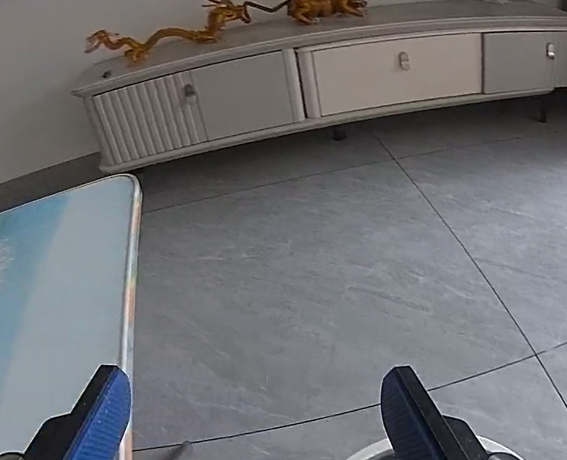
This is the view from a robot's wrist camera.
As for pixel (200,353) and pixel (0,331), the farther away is pixel (200,353).
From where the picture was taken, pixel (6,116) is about 1.44 m away.
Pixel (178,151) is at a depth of 1.33 m.
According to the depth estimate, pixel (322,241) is 1.09 m from the camera.
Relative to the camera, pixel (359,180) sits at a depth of 1.30 m.
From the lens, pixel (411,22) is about 1.23 m away.
